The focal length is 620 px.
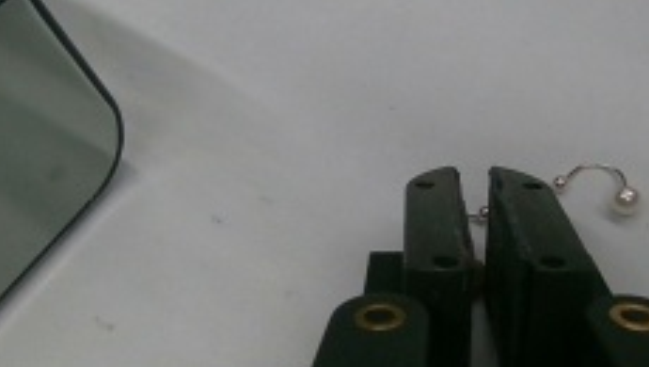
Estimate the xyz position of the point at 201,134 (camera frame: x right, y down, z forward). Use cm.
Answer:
(-2.5, -1.0, 13.6)

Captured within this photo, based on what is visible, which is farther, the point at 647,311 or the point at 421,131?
the point at 421,131

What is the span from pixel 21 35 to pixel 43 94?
12 millimetres

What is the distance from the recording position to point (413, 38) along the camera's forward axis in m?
0.14

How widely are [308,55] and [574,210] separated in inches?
2.69

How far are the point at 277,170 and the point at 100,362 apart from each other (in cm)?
4.7

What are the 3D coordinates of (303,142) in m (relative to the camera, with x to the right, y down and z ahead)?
(-0.004, -0.008, 0.130)

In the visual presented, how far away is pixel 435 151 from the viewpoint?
0.403 ft

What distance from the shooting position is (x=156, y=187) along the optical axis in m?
0.13

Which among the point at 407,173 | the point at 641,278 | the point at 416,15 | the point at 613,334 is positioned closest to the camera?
the point at 613,334

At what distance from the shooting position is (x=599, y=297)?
0.228 feet

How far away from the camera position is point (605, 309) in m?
0.07

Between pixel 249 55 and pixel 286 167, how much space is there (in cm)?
3.3

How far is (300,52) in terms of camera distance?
5.63 inches

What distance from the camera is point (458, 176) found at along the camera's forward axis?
0.10 meters

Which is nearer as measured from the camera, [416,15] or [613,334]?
[613,334]

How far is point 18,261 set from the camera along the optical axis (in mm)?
123

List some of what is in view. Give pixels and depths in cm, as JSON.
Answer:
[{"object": "pearl bead", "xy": [622, 201], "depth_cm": 10.8}]
